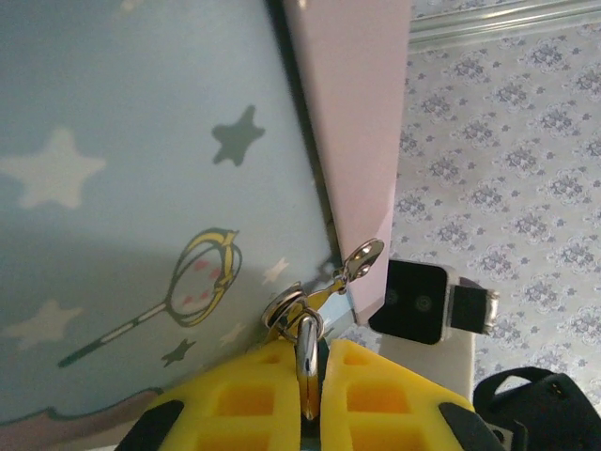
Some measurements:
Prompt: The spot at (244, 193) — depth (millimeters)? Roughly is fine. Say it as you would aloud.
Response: Fifty-five millimetres

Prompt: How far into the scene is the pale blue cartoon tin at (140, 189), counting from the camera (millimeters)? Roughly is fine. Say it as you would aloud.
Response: Forty-two millimetres

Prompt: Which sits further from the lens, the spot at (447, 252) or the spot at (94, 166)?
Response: The spot at (447, 252)

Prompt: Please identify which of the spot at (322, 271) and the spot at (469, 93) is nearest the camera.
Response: The spot at (322, 271)

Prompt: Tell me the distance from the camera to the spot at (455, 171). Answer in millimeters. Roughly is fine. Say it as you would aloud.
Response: Six hundred fifty-two millimetres

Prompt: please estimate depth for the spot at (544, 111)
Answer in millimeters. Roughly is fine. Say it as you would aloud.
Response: Six hundred thirty-eight millimetres

